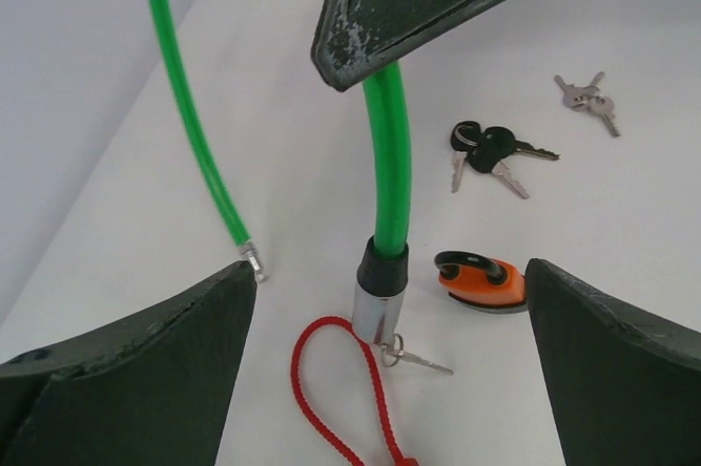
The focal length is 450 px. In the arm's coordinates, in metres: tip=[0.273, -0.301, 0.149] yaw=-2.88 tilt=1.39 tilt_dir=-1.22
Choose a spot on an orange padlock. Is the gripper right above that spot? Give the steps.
Orange padlock: at (482, 281)
Spot straight below the gripper: (495, 347)
Offset right in the picture ~ 0.008 m (measured parallel to the ground, though from here the point appears left of the landing spot)
Offset up in the picture ~ 0.025 m
Picture right, in the arm's axes = (cos(yaw), sin(yaw)) = (cos(-2.88), sin(-2.88)) = (-0.966, -0.259)
Picture up, in the arm's axes = (-sin(yaw), cos(yaw)) = (0.259, -0.966)
Move = offset right * picture right + offset up * picture up = 0.008 * (-0.966, -0.259) + 0.025 * (0.259, -0.966) = (-0.001, -0.026) m
New position = tip + move = (0.273, -0.301) + (-0.001, -0.026) = (0.272, -0.327) m
Length of the move = sqrt((-0.001)**2 + (-0.026)**2) = 0.026 m
Lined up (within 0.02 m)? 0.026 >= 0.02, so no
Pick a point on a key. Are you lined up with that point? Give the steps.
Key: at (468, 129)
Spot straight below the gripper: (495, 347)
Offset right in the picture ~ 0.000 m
Offset up in the picture ~ 0.149 m
Picture right, in the arm's axes = (cos(yaw), sin(yaw)) = (cos(-2.88), sin(-2.88)) = (-0.966, -0.259)
Picture up, in the arm's axes = (-sin(yaw), cos(yaw)) = (0.259, -0.966)
Move = offset right * picture right + offset up * picture up = 0.000 * (-0.966, -0.259) + 0.149 * (0.259, -0.966) = (0.039, -0.144) m
New position = tip + move = (0.273, -0.301) + (0.039, -0.144) = (0.312, -0.445) m
Length of the move = sqrt(0.039**2 + (-0.144)**2) = 0.149 m
Lined up (within 0.02 m)? 0.149 >= 0.02, so no
